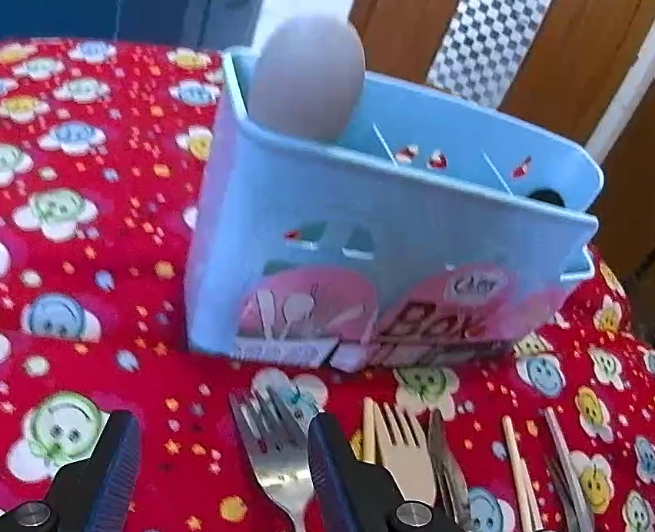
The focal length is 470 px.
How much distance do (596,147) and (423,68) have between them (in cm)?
62.3

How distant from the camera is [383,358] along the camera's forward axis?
0.213 metres

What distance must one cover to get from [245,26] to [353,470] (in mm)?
1562

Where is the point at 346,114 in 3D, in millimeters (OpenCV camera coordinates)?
(6, -39, 119)

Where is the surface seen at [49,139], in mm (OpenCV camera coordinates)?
(-165, -81, 246)

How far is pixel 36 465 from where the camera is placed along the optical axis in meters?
0.128

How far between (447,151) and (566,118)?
4.694ft

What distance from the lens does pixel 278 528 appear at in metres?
0.148

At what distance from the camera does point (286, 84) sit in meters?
0.110

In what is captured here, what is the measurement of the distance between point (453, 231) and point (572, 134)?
1514mm

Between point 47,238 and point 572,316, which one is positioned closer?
point 47,238

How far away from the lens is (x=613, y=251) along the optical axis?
1.092m

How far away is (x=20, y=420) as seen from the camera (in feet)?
0.444

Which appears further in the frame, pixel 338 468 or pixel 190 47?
pixel 190 47

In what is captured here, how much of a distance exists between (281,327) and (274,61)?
0.101 m

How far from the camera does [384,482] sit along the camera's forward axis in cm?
9.0

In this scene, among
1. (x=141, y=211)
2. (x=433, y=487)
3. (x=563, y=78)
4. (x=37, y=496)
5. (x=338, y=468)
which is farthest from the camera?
(x=563, y=78)

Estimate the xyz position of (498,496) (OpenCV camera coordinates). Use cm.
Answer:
(8.3, 10.1, 18.9)

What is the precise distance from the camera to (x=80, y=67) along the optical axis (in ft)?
1.068

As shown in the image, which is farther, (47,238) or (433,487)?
(47,238)

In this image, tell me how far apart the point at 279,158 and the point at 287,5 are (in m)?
1.537

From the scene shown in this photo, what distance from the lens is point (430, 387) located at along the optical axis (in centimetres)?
21.9

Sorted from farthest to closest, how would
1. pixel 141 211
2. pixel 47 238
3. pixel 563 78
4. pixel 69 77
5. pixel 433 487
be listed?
pixel 563 78
pixel 69 77
pixel 141 211
pixel 47 238
pixel 433 487
